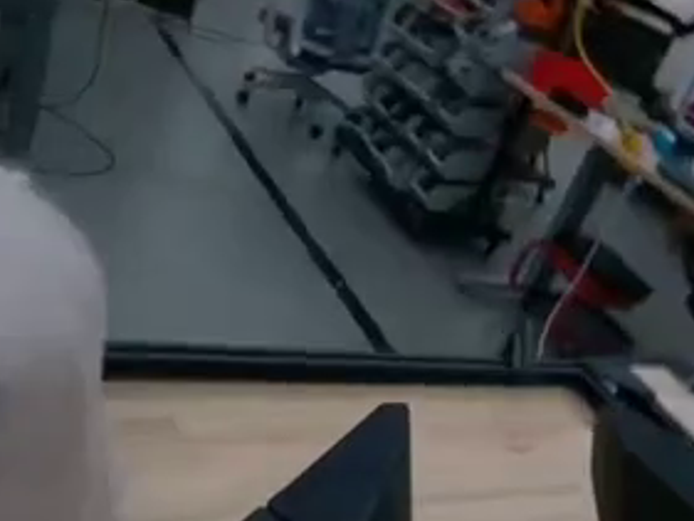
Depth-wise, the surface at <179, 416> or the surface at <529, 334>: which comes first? surface at <179, 416>
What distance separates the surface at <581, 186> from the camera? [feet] 10
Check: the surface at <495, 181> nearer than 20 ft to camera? yep
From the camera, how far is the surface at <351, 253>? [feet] 9
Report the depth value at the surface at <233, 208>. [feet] 9
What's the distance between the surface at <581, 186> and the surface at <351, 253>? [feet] 3
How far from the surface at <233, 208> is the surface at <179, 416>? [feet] 8
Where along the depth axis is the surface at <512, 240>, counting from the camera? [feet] 11
